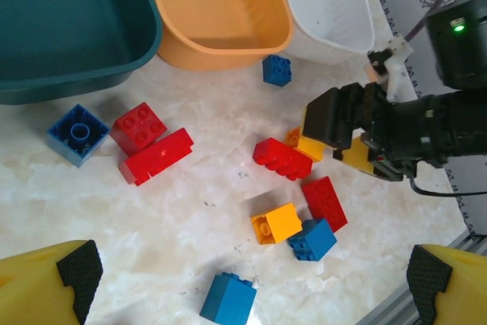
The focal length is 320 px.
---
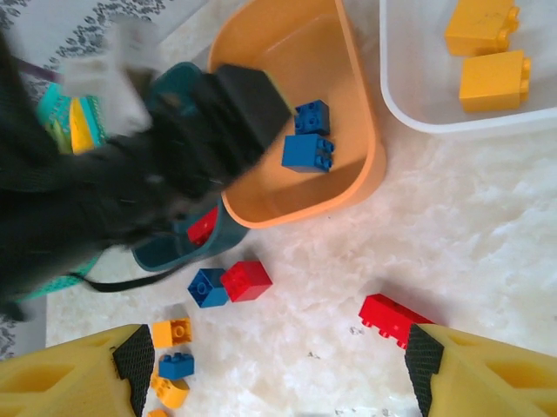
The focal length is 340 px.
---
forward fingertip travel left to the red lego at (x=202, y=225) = 0.288 m
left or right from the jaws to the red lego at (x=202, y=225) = left
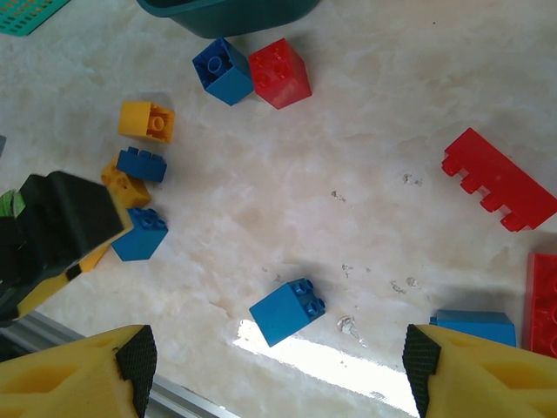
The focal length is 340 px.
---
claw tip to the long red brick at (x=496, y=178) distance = 0.164 m
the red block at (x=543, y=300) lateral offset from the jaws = right: 0.145 m
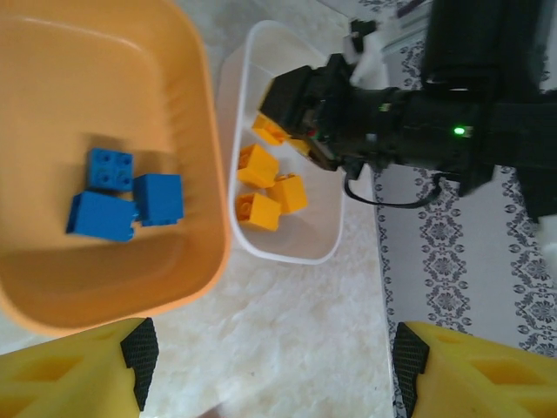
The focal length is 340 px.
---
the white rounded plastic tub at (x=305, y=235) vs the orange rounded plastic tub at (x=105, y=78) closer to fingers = the orange rounded plastic tub
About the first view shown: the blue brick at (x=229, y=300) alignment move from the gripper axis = left: 0.021 m and down: 0.174 m
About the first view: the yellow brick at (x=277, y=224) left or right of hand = right
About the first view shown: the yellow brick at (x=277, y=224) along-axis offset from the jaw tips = 0.186 m
